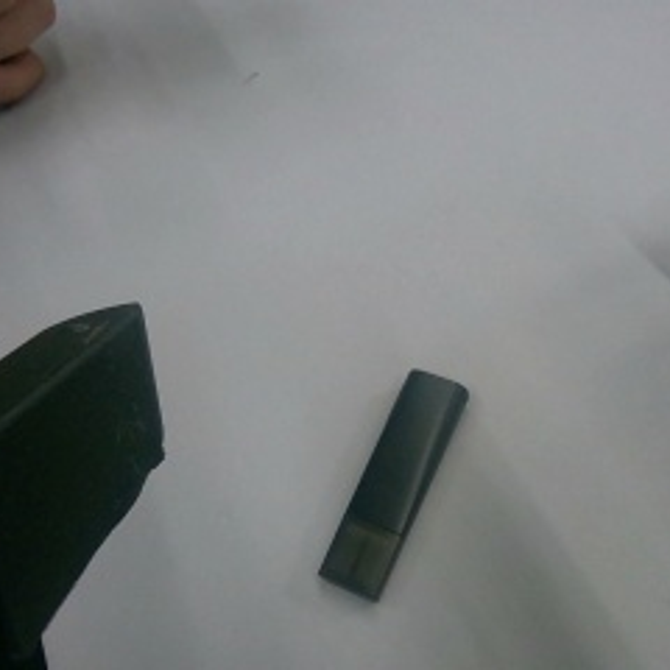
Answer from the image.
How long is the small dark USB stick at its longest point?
About 0.06 m
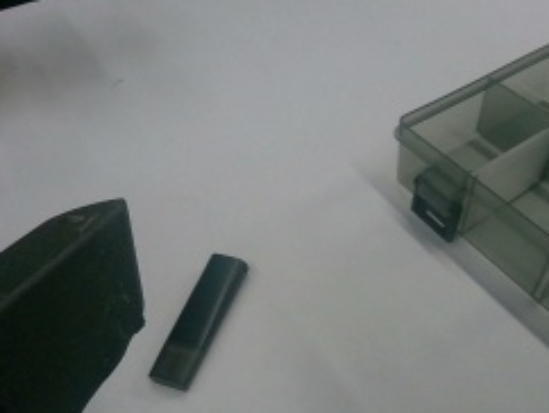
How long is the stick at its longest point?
About 0.06 m
